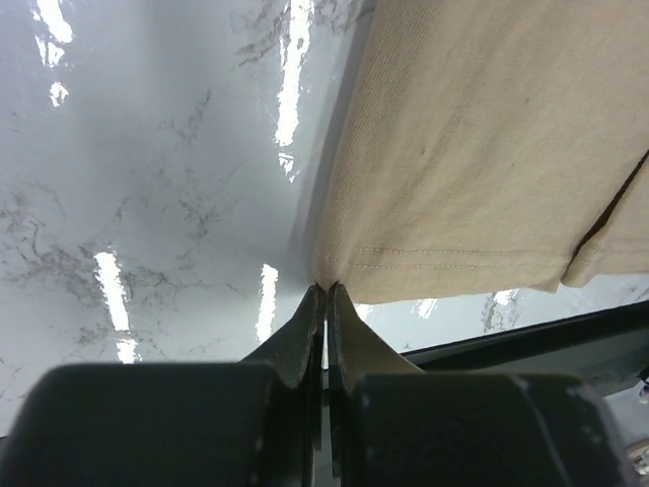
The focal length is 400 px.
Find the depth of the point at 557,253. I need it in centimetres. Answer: About 19.8 cm from the camera.
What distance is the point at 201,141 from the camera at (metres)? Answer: That's 0.105 m.
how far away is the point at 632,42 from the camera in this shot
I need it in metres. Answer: It's about 0.132 m away.
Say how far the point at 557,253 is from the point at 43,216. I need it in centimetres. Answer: ~21.2 cm
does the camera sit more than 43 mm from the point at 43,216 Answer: yep
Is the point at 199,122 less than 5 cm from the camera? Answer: nope
